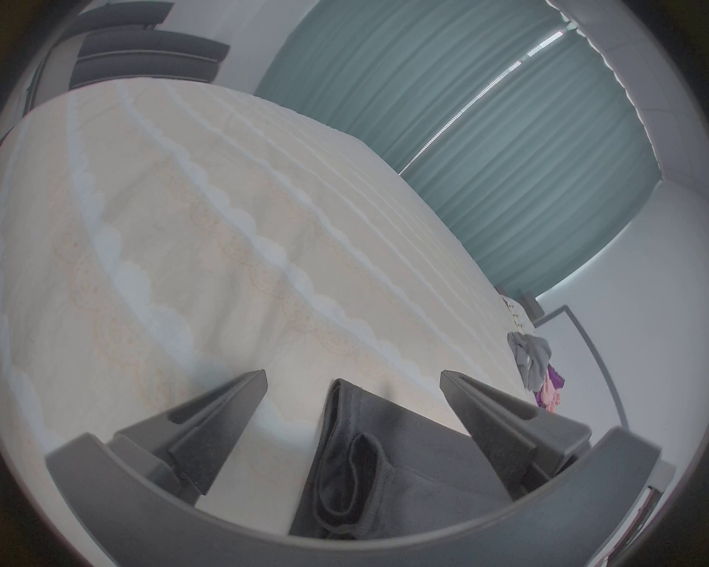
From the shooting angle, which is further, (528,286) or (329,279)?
(528,286)

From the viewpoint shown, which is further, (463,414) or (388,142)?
(388,142)

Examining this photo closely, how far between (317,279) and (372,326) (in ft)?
0.180

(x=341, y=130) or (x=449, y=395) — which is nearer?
(x=449, y=395)

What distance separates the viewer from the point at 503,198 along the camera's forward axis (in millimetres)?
1169

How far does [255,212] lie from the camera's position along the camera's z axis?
12.7 centimetres

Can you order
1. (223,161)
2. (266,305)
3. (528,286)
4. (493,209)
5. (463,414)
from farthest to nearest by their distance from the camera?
(528,286), (493,209), (223,161), (266,305), (463,414)

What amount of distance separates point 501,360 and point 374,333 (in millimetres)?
403

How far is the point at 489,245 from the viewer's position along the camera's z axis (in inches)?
55.00

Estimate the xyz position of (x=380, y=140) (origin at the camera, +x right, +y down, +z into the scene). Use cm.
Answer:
(20.8, -112.0, 126.7)

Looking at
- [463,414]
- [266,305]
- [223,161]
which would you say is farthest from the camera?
[223,161]

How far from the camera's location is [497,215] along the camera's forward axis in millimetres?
1249

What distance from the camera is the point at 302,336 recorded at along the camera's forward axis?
10.3cm

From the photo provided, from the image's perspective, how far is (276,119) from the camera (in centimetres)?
28.9

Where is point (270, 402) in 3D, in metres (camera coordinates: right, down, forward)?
(-0.038, 0.053, 0.073)

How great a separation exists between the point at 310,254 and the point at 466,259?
872mm

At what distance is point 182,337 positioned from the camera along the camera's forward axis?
62 mm

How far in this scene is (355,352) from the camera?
12.0 centimetres

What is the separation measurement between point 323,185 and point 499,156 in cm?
158.9

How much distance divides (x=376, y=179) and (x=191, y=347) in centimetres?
53.0

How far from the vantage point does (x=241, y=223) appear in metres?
0.114

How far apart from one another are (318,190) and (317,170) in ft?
0.209

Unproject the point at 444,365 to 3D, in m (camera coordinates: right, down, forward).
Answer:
(0.095, 0.086, 0.180)
